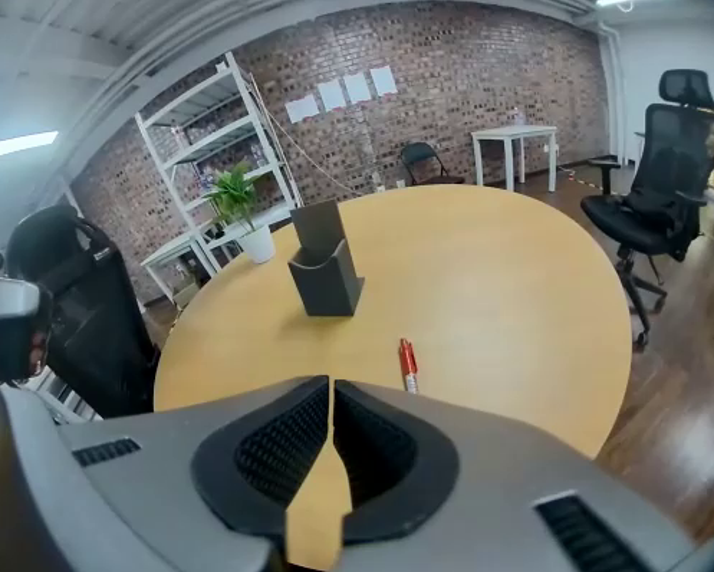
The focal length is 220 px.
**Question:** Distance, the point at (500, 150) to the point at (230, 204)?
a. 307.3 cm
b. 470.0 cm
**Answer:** a.

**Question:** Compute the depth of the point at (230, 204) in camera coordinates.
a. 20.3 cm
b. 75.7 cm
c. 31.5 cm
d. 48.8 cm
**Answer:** d.

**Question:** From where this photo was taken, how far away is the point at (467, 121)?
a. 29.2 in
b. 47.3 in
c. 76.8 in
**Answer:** c.

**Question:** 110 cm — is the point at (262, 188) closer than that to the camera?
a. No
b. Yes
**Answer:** a.

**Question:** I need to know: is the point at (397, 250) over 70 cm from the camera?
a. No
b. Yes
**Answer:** a.

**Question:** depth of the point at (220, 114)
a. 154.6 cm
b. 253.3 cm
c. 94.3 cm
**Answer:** a.

